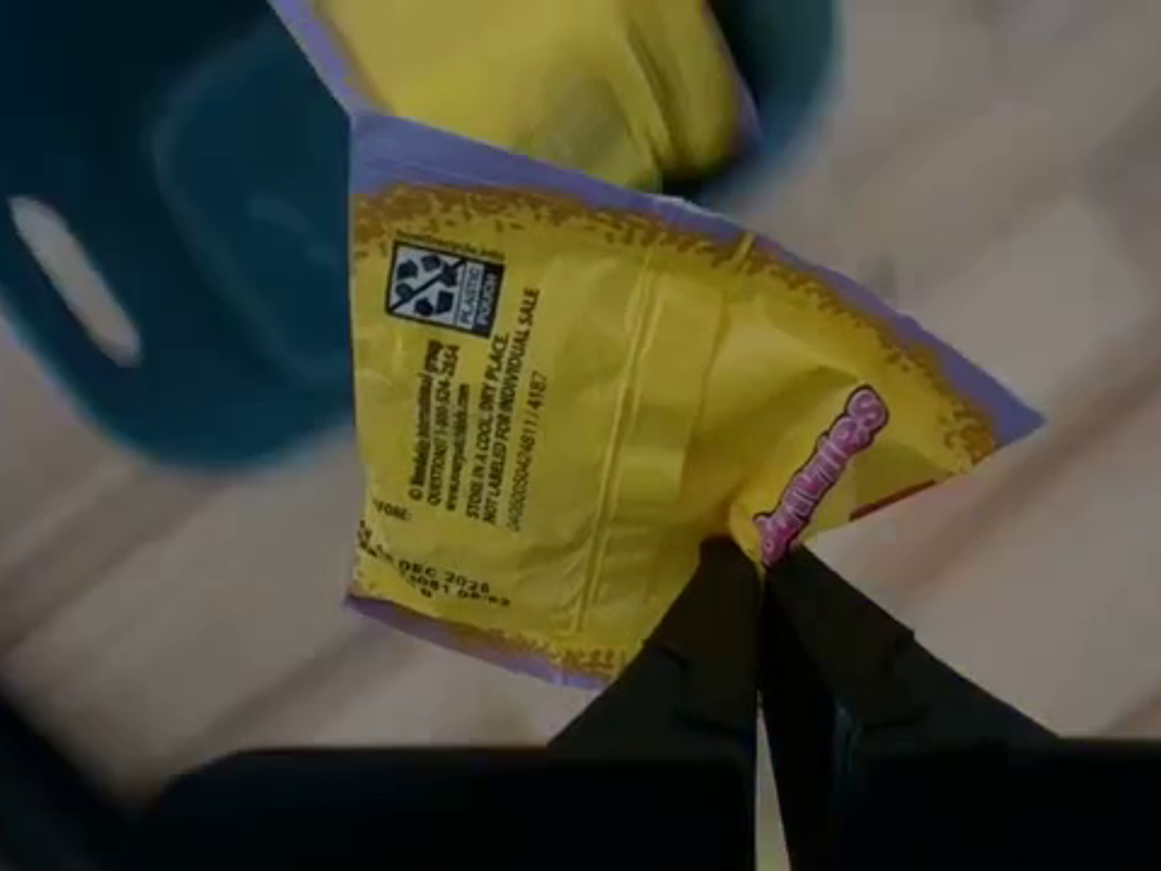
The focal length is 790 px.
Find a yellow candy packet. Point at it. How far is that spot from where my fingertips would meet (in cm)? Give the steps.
Where the fingertips would meet: pixel (740, 579), depth ≈ 11.0 cm
Yellow candy packet: pixel (644, 390), depth ≈ 9.6 cm
Ahead = object depth − fingertip depth = 9.6 − 11.0 = -1.4 cm
Right of the fingertips ≈ -1.3 cm
Down from the fingertips ≈ -2.5 cm
Distance = √(ahead² + right² + down²) = √((-1.4)² + (-1.3)² + (-2.5)²) = 3.1 cm
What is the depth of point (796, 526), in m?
0.095
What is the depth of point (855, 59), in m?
0.194
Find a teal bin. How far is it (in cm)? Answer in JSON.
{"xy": [139, 112], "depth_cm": 18.7}
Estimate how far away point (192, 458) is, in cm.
20.1
